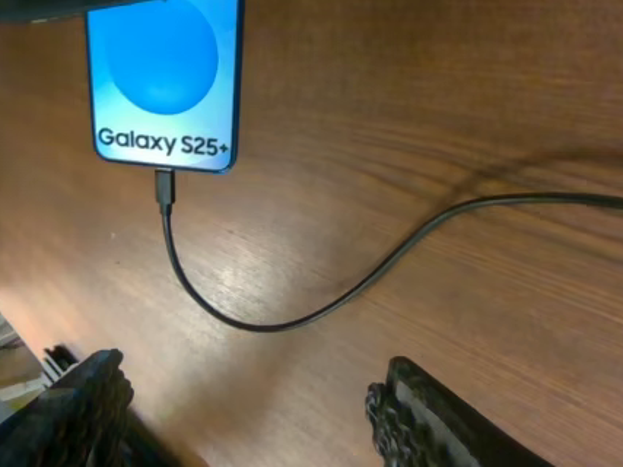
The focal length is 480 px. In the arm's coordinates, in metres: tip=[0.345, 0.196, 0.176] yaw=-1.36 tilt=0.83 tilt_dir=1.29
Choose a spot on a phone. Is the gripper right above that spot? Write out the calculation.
Phone: at (164, 43)
Going straight down, the gripper lands at: (523, 256)
Offset right in the image ≈ -0.123 m
Offset up in the image ≈ 0.099 m
Image right, in the arm's axes = (cos(yaw), sin(yaw)) = (cos(-1.36), sin(-1.36)) = (0.209, -0.978)
Image up, in the arm's axes = (-sin(yaw), cos(yaw)) = (0.978, 0.209)
Move = offset right × image right + offset up × image up = -0.123 × (0.209, -0.978) + 0.099 × (0.978, 0.209) = (0.071, 0.141) m
Target = tip + move = (0.345, 0.196) + (0.071, 0.141) = (0.416, 0.337) m
Distance to move = √(0.071² + 0.141²) = 0.158 m
Lined up (within 0.02 m)? 0.158 ≥ 0.02, so no
